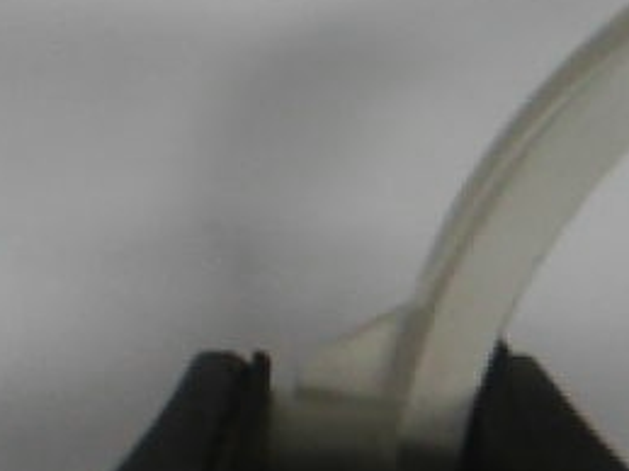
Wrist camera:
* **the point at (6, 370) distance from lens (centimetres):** 21
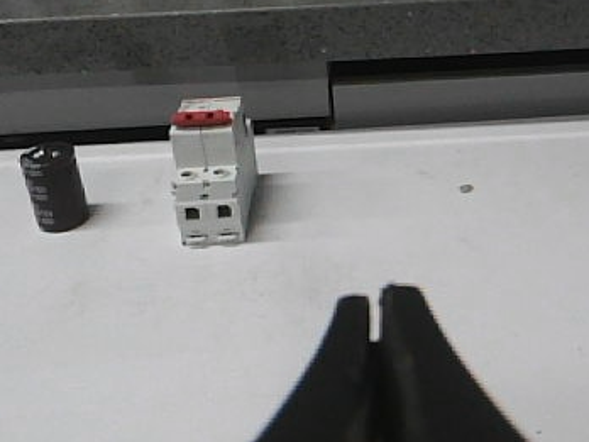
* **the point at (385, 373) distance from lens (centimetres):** 9
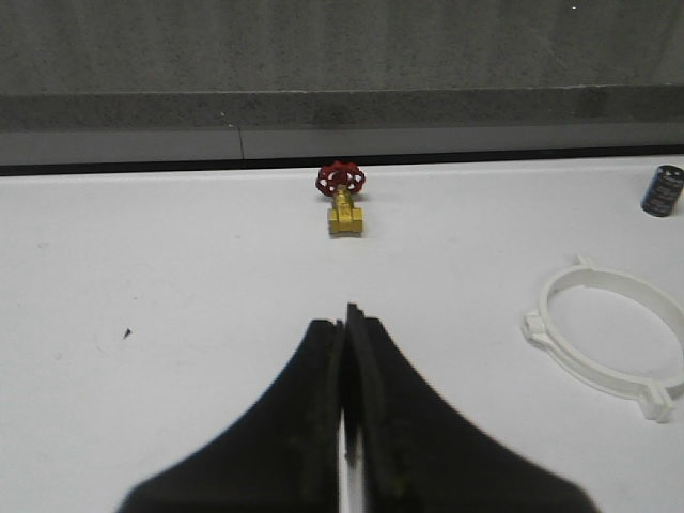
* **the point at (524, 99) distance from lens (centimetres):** 57
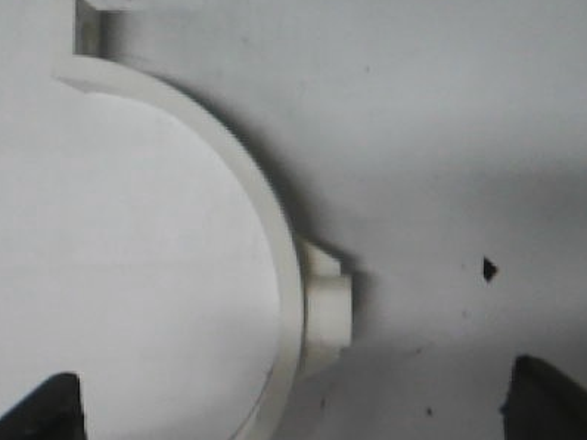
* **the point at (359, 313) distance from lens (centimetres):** 20
